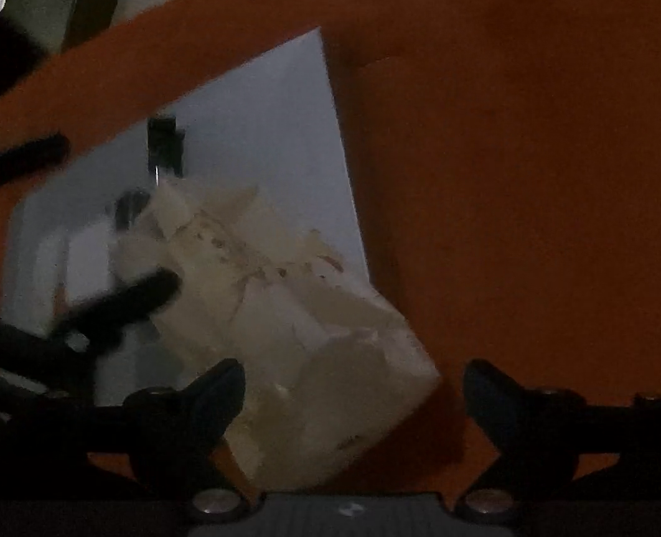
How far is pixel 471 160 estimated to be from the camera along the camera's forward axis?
27.0 centimetres

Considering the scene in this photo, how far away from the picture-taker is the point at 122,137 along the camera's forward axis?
373 mm

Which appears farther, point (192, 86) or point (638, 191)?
point (192, 86)

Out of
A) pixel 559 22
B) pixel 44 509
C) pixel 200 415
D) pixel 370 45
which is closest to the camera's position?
pixel 44 509

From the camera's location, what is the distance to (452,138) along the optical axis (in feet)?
0.912

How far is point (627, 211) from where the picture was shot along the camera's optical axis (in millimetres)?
225

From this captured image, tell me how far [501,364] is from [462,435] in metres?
0.044

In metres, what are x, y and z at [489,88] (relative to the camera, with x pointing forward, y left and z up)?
(0.275, -0.103, 0.118)

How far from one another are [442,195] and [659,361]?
0.530ft

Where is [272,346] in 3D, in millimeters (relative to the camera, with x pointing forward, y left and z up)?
(149, 19, -25)

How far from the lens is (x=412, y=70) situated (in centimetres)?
29.9

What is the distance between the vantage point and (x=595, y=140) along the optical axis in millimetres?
241

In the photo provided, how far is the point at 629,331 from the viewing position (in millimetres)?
212

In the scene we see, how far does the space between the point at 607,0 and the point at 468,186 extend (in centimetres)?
18.7

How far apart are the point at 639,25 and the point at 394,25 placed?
184mm

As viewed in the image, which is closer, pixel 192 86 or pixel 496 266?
pixel 496 266

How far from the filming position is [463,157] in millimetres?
272

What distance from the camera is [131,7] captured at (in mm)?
1303

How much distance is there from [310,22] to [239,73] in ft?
0.240

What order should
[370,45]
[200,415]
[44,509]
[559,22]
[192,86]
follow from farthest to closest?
1. [192,86]
2. [370,45]
3. [559,22]
4. [200,415]
5. [44,509]

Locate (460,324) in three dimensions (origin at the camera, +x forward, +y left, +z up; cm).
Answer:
(24.8, -7.2, -3.1)

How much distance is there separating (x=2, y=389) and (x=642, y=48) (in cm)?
38.8

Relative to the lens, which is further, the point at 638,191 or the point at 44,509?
the point at 638,191
